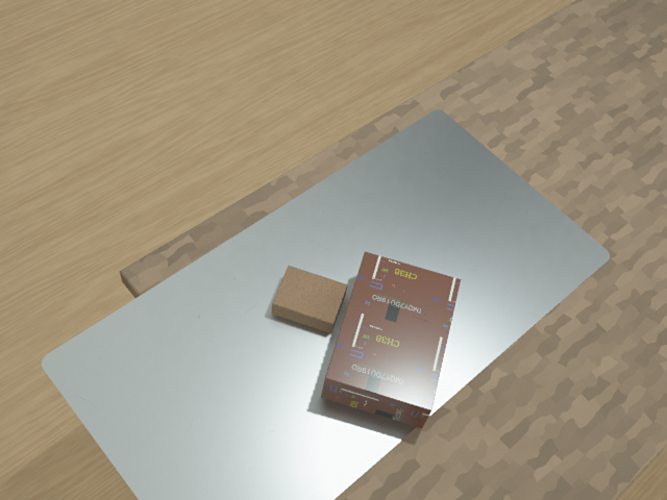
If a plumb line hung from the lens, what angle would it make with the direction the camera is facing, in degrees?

34 deg.

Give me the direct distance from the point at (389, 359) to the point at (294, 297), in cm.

14.1 centimeters.

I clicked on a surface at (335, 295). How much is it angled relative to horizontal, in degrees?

0 deg.

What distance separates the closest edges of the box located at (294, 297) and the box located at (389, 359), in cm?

0.8 centimeters.

